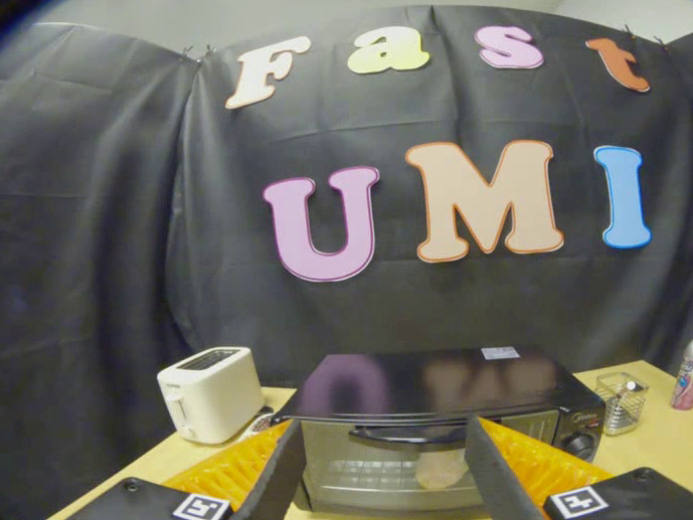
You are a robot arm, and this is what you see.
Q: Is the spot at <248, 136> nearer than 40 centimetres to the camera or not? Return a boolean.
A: false
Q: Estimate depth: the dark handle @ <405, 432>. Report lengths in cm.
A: 24.2
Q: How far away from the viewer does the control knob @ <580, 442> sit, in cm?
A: 20.1
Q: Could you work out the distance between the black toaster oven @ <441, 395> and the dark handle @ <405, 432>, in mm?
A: 73
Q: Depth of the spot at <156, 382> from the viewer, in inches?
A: 30.3
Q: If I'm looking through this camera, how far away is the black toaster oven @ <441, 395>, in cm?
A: 29.7
